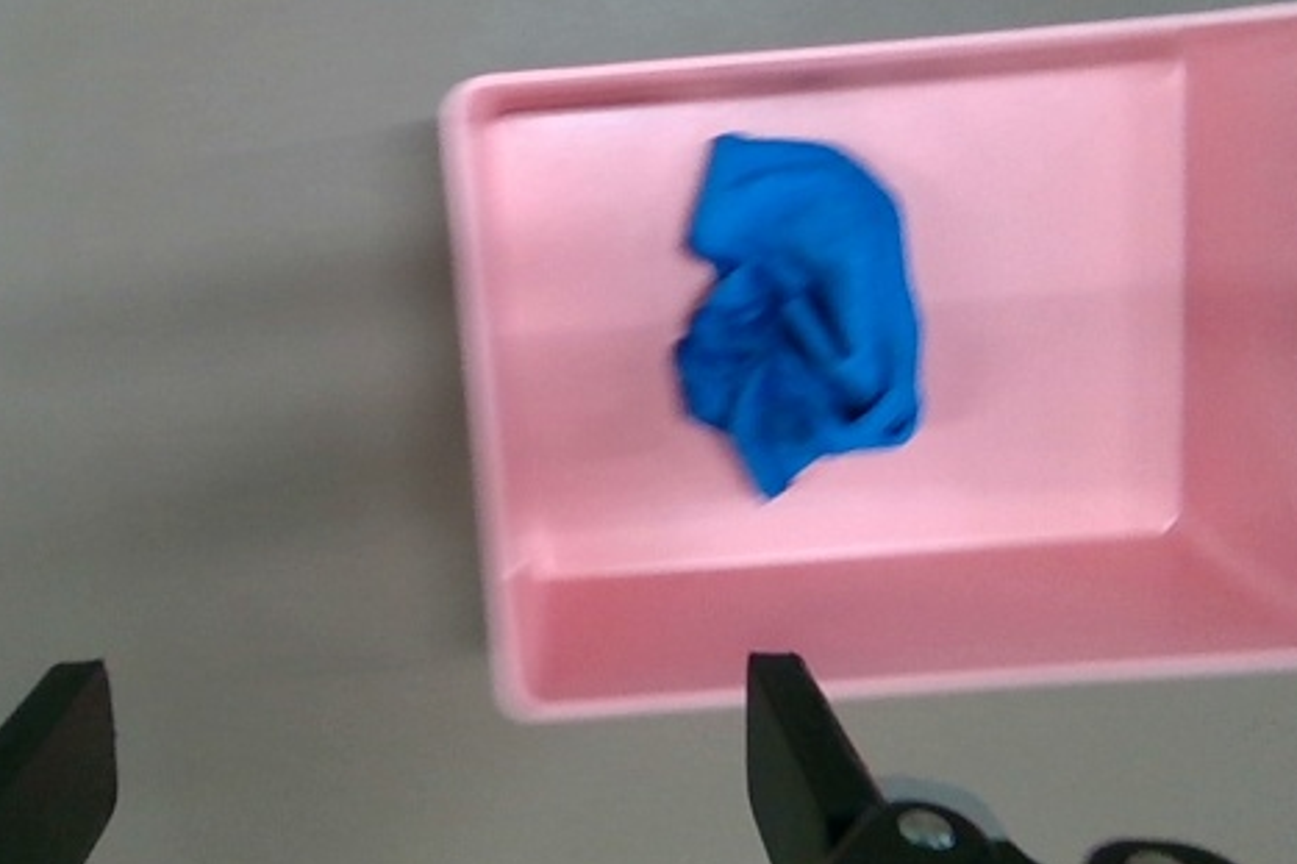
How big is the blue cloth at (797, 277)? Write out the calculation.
Real size ≈ 14.4 cm
Edges: (797, 143), (797, 476)
Size in pixels = 476 - 143 = 333 px
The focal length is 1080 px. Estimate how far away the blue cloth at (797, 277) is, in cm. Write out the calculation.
Distance = focal length × real size / size in pixels = 1080 × 14.4 / 333 = 46.7 cm
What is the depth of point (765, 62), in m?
0.39
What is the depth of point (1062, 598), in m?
0.44
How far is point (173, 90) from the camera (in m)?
0.47
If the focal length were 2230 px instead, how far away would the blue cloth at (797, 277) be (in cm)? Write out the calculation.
Distance = focal length × real size / size in pixels = 2230 × 14.4 / 333 = 96.4 cm
